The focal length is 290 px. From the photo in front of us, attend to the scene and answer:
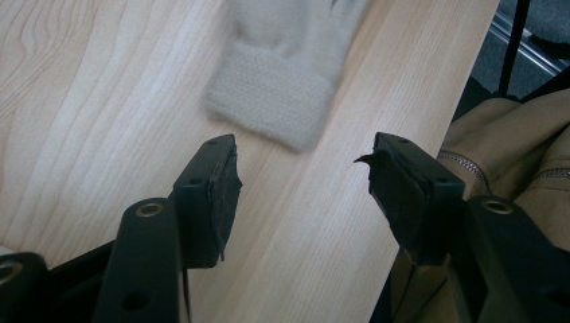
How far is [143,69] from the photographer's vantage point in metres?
0.19

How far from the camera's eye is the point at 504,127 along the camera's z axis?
24.1cm

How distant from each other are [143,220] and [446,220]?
0.08 meters

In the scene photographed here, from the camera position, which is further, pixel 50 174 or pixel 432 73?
pixel 432 73

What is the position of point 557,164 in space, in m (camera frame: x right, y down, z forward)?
(0.187, 0.003, 0.197)

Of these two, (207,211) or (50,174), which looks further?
(50,174)

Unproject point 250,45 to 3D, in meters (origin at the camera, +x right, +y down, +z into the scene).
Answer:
(-0.020, -0.072, 0.181)

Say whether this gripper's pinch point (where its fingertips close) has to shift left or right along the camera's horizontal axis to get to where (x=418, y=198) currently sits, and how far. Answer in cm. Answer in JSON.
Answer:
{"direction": "right", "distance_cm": 2.7}

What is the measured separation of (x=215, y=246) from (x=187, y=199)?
16 millimetres

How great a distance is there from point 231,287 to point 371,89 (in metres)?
0.17

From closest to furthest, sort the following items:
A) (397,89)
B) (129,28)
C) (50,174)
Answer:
(50,174)
(129,28)
(397,89)

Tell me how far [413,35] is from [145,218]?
0.789 ft

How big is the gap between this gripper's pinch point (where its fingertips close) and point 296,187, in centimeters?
8.5

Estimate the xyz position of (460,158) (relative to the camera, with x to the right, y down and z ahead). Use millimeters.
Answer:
(144, -2, 235)

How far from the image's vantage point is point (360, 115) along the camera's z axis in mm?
213

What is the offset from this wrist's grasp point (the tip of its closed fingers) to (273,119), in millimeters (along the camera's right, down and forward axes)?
(-17, -33, 72)

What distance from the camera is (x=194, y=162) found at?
0.09m

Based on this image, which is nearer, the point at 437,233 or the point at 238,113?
the point at 437,233

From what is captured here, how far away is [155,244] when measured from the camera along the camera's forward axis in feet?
0.20

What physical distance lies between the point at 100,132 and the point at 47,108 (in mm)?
34

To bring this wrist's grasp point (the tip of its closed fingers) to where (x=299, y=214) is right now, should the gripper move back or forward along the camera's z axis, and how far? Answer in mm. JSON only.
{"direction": "forward", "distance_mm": 81}

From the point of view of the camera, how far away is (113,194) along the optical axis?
17.7cm

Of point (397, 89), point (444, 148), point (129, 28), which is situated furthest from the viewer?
point (444, 148)

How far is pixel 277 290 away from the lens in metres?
0.18

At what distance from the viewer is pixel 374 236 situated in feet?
0.66

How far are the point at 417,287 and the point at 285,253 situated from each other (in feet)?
0.41

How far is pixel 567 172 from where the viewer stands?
0.616 feet
